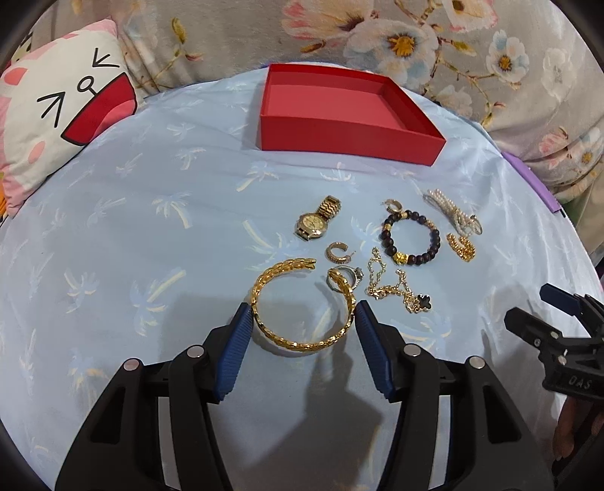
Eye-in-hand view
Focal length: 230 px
What's the straight distance from the point at <426, 170> over to the point at <339, 430> in mm? -> About 313 millimeters
Depth of the point at <426, 170> from the viewer in mm? -> About 278 millimeters
Report the depth value at the point at <333, 374>. Report lengths in mm. -> About 114 millimeters
Is the distance from the camera to the point at <283, 232> smaller than the distance from the camera to the point at <158, 335>? Write 1 for yes and 0 for no. -> 0
Estimate the distance between the camera and the point at <339, 430>. Report lengths in mm. -> About 93 millimeters
Give the 3D distance separating the point at <333, 374> and the point at <283, 232>. Report lengths in mm. -> About 107 millimeters
How far does the camera sit from the point at <160, 358> in mm? -> About 105 millimeters
